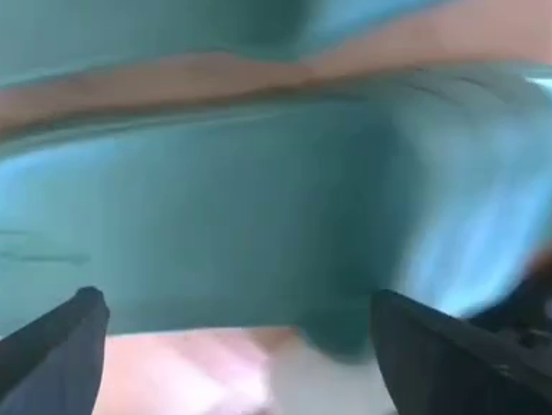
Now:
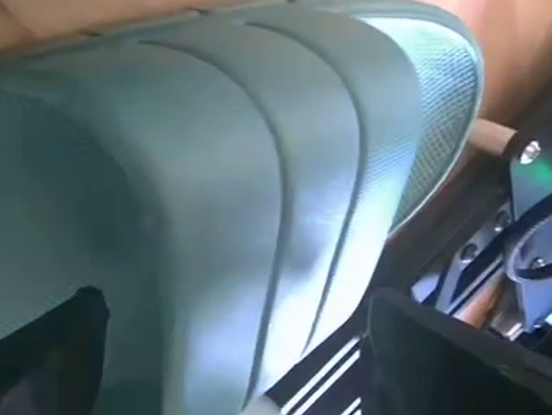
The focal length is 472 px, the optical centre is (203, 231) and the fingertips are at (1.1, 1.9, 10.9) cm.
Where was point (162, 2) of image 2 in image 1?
[390, 62]
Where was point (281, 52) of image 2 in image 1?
[479, 93]
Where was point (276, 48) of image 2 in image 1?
[479, 93]
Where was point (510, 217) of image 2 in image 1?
out of view
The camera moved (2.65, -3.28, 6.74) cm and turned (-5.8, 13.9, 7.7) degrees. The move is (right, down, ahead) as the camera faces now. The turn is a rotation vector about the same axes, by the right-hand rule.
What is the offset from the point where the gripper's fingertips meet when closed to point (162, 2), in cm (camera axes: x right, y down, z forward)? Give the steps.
Same point in image 1: (390, 62)
Lens distortion: small
Without the rotation = (390, 62) rotated by (5.8, -13.9, -7.7) degrees = (246, 2)
Disparity in x = 246 - 162 = 84 px
Pixels from centre = 246 - 203 = 43 px
Depth = (focal length * move right - pixels from centre * move ahead) / disparity = (472 * 2.65 - 43 * 6.74) / 84 = (1250.8 - 289.82) / 84 = 960.98 / 84 = 11.4 cm
Right of the camera = (x - centre x) * depth / focal length = (162 - 203) * 11.4 / 472 = -1.0 cm
Down from the camera = (y - centre y) * depth / focal length = (2 - 231) * 11.4 / 472 = -5.5 cm
From the fingertips = (right, down, depth) - fingertips = (-1.0, -5.5, 11.4) - (1.1, 1.9, 10.9) = (-2.1, -7.4, 0.5) cm
Between the fingers? no
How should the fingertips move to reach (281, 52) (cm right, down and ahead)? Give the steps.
Same point in image 1: (479, 93)
Lens distortion: small
Without the rotation = (479, 93) rotated by (5.8, -13.9, -7.7) degrees = (327, 29)
Disparity in x = 327 - 281 = 46 px
Pixels from centre = 327 - 203 = 124 px
Depth = (focal length * move right - pixels from centre * move ahead) / disparity = (472 * 2.65 - 124 * 6.74) / 46 = (1250.8 - 835.76) / 46 = 415.04 / 46 = 9.0 cm
Right of the camera = (x - centre x) * depth / focal length = (281 - 203) * 9.0 / 472 = 1.5 cm
Down from the camera = (y - centre y) * depth / focal length = (52 - 231) * 9.0 / 472 = -3.4 cm
From the fingertips = (right, down, depth) - fingertips = (1.5, -3.4, 9.0) - (1.1, 1.9, 10.9) = (0.4, -5.3, -1.9) cm
Between the fingers? no
